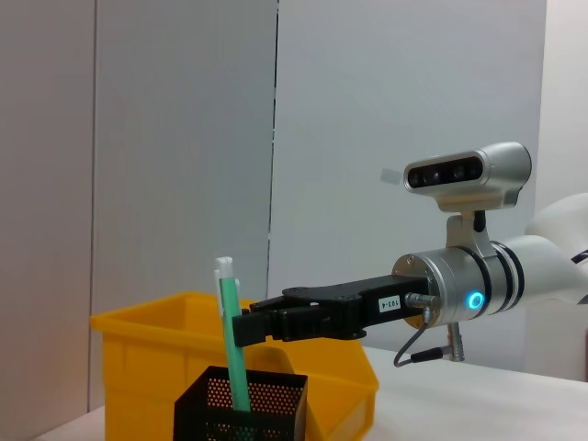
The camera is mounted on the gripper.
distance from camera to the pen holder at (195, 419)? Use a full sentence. From the lens, the pen holder at (195, 419) is about 0.324 meters away.
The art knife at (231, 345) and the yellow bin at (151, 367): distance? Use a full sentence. Going straight from the art knife at (231, 345) to the yellow bin at (151, 367) covers 0.140 meters.
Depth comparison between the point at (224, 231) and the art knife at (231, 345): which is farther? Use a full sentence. Of the point at (224, 231) and the art knife at (231, 345), the more distant from the viewpoint is the point at (224, 231).
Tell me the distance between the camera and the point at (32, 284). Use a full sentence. Along the camera's viewing axis, the point at (32, 284) is 0.503 meters out.
